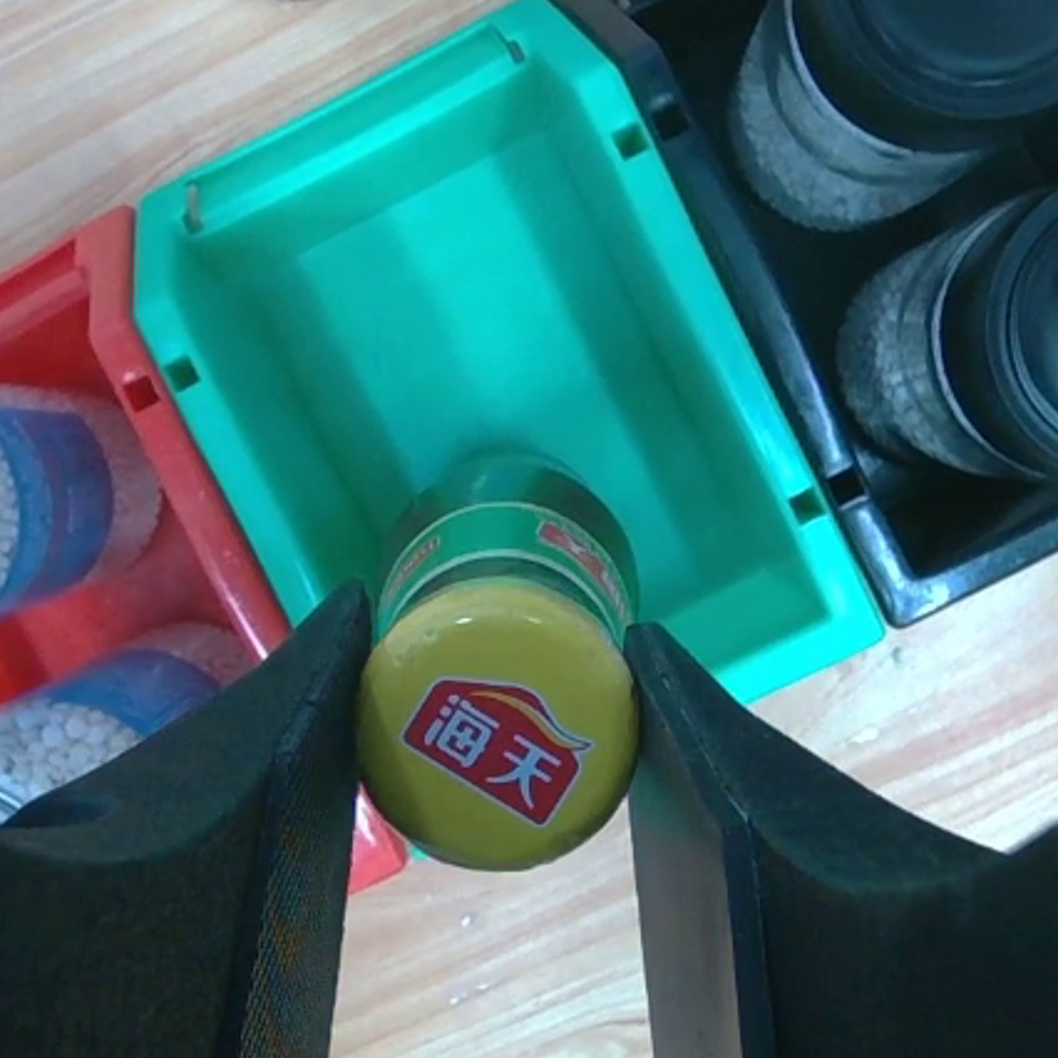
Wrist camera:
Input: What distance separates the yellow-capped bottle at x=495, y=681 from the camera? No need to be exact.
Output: Approximately 0.12 metres
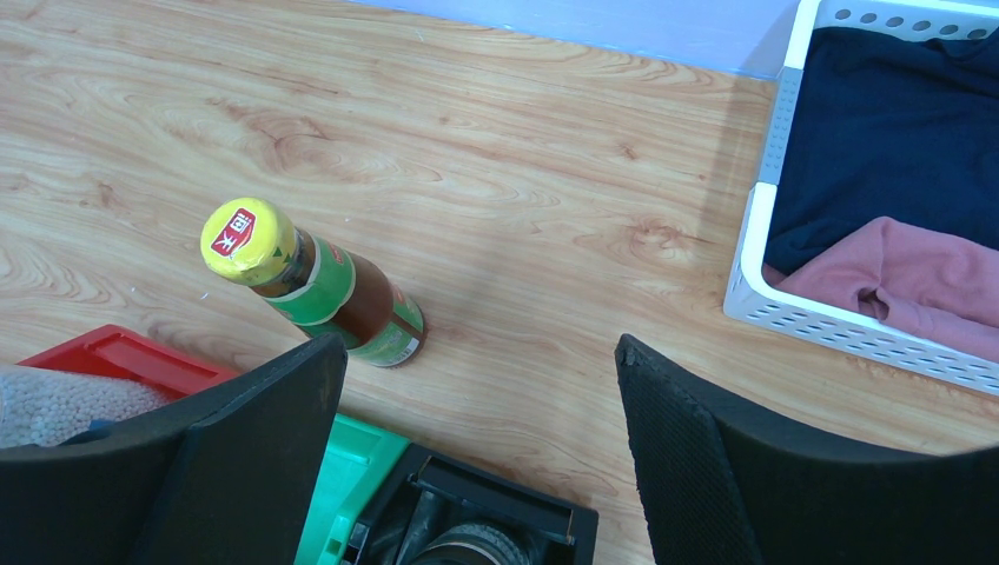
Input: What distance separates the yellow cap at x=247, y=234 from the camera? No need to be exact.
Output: Approximately 0.19 metres
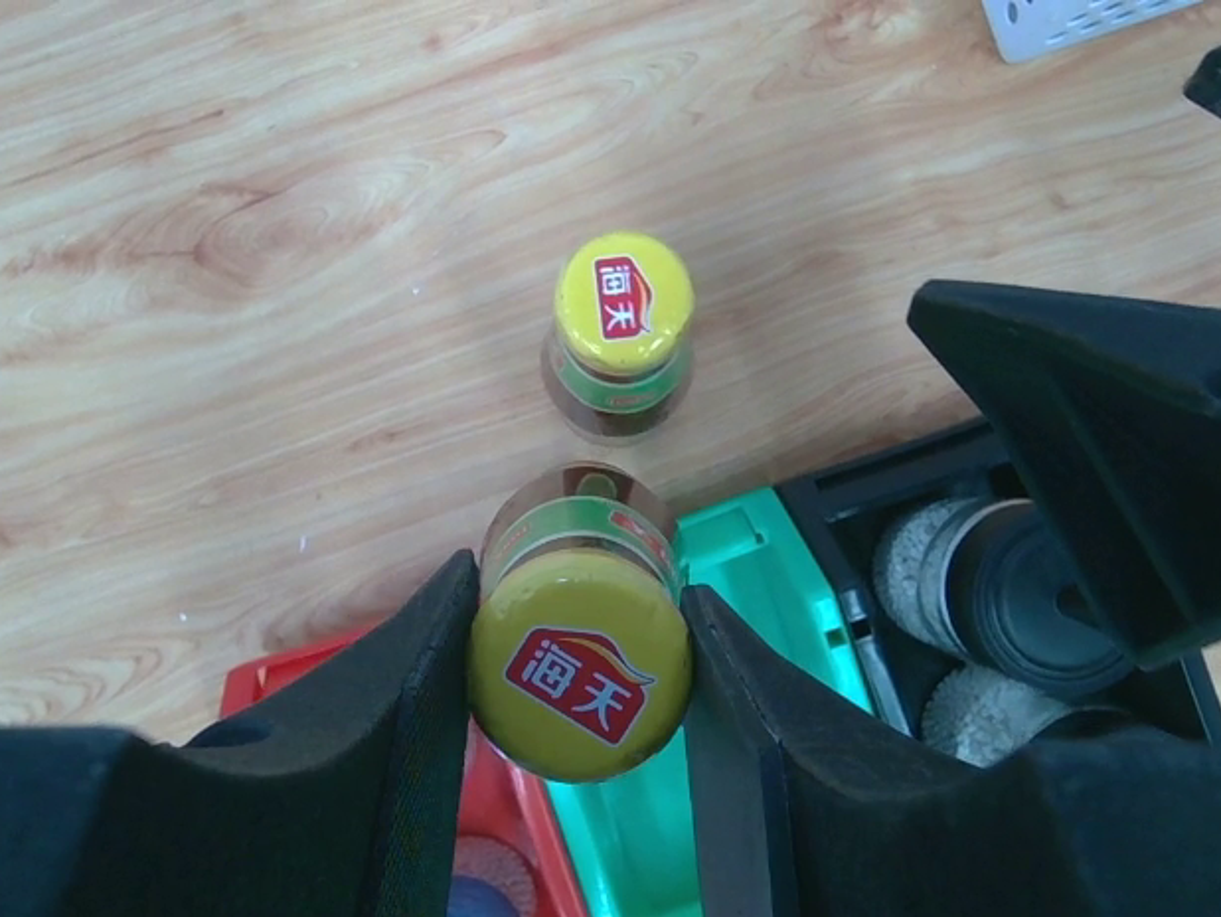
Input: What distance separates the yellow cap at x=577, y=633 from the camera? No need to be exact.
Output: Approximately 0.12 metres
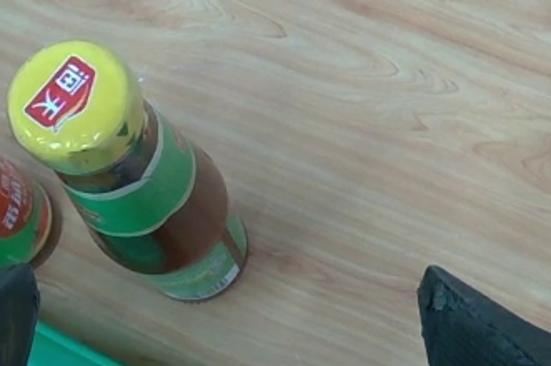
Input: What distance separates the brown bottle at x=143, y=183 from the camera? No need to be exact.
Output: Approximately 0.20 metres
